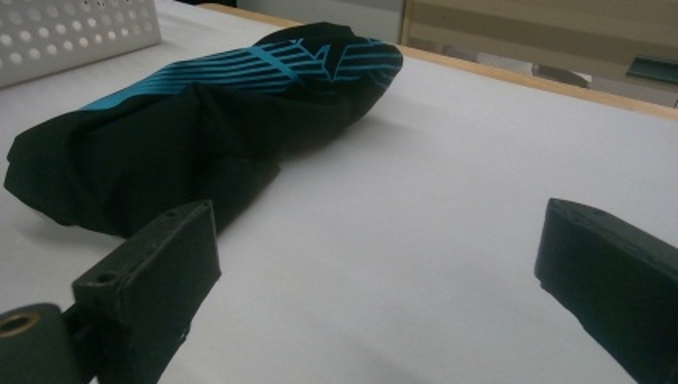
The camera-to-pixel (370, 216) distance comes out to 21 cm.
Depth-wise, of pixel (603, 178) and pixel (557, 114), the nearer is pixel (603, 178).
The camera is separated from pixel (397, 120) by 30 cm.
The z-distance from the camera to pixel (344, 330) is 15 cm.
